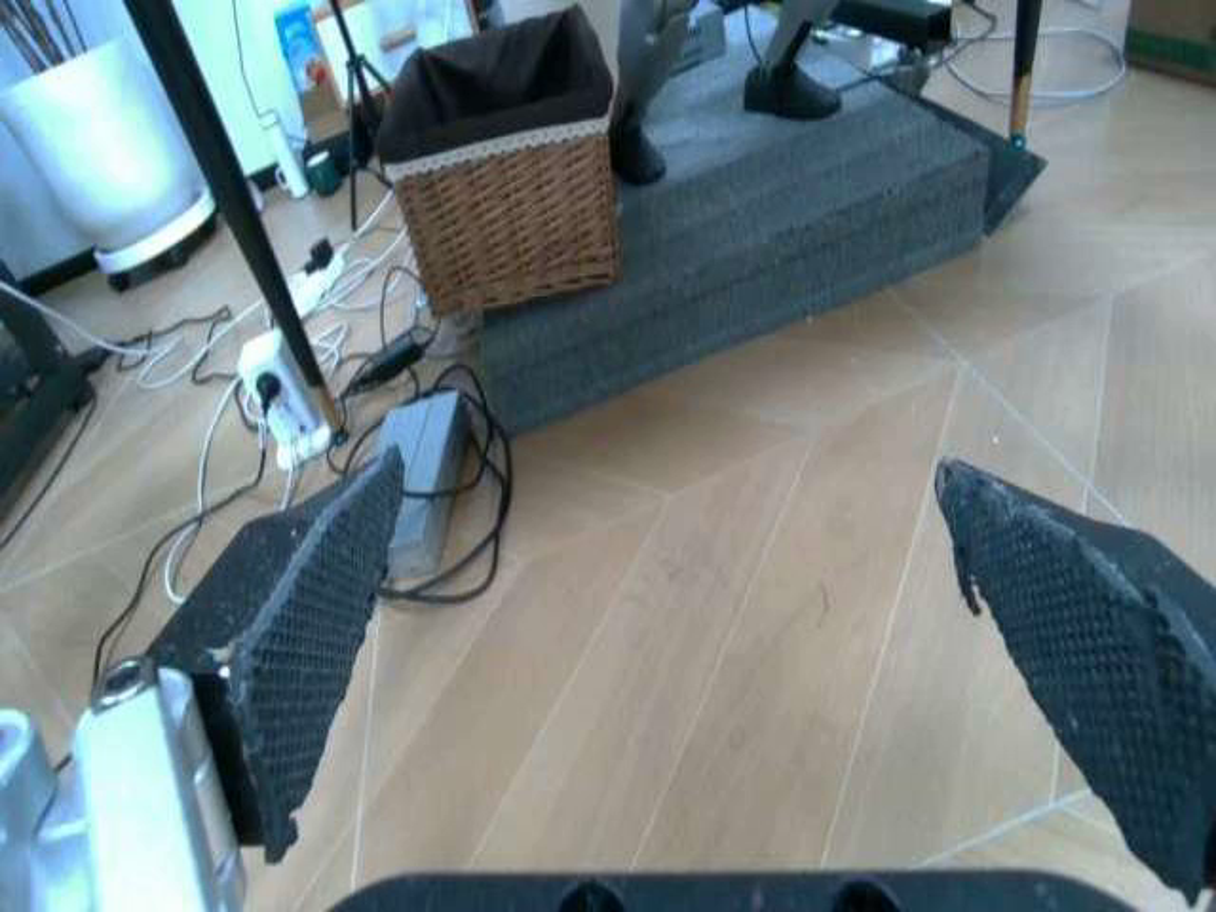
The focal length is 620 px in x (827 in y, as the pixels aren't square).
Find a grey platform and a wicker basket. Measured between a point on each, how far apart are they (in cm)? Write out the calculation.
Grey platform: at (774, 223), depth ≈ 90.0 cm
Wicker basket: at (513, 213), depth ≈ 85.4 cm
Gap across the image ≈ 37.5 cm
Depth gap = 90.0 − 85.4 = 4.6 cm
Total distance = √(gap across the image² + depth gap²) = √(37.5² + 4.6²) = 37.8 cm
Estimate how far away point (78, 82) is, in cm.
177.6
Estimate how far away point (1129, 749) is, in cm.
8.4
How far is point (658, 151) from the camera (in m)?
1.184
